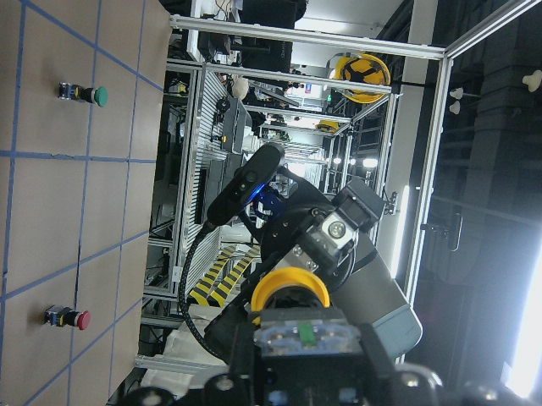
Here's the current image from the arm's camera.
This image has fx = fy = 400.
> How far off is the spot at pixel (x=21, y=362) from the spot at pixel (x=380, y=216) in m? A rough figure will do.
0.73
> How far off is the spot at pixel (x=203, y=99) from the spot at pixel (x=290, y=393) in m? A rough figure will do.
1.92
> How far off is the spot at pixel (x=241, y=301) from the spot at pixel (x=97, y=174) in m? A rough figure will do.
0.79
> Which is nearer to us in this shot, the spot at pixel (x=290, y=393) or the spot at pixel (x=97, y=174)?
spot at pixel (x=290, y=393)
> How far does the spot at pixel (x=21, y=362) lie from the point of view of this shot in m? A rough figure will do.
0.71
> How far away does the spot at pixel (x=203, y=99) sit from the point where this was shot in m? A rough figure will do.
1.92
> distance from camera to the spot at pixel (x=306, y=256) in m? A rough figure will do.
0.24
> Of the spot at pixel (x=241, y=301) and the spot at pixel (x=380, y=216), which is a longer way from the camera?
spot at pixel (x=380, y=216)
